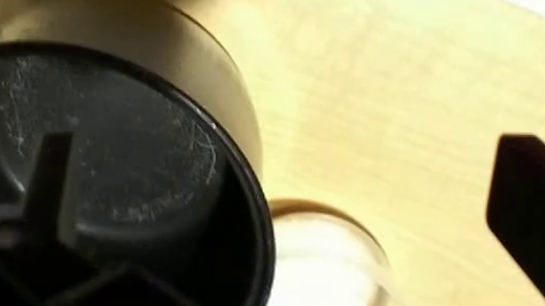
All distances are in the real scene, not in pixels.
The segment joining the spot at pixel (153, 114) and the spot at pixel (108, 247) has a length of 12 cm.
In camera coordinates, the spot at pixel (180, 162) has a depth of 55 cm.
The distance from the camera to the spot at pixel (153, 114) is 54 cm.
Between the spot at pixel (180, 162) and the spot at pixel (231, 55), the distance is 9 cm.
